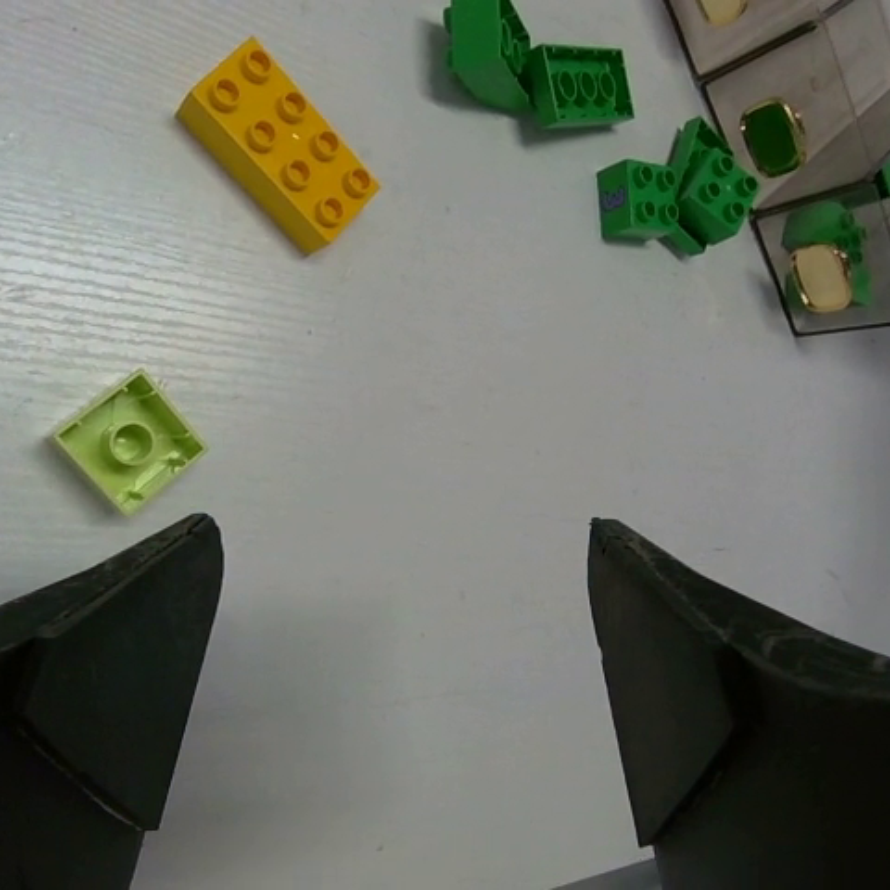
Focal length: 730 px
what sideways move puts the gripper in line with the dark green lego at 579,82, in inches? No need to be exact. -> right by 3
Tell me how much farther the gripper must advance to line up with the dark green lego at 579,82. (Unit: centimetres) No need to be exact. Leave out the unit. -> 24
